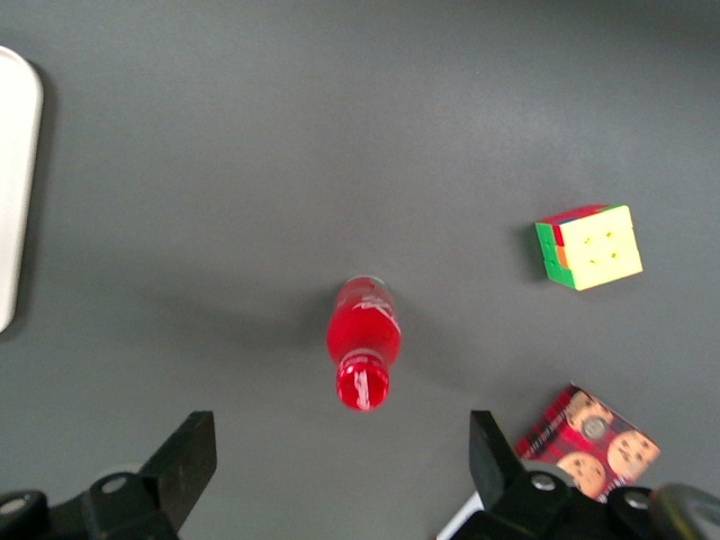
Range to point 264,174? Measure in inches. That's 15.4 inches.
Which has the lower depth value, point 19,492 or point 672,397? Point 19,492 is closer.
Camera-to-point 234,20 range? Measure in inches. About 14.6 inches.
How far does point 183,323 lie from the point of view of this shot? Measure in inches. I'd estimate 16.2 inches.
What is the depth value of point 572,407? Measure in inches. I'd estimate 15.8 inches.
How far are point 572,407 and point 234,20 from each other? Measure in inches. roughly 18.1 inches
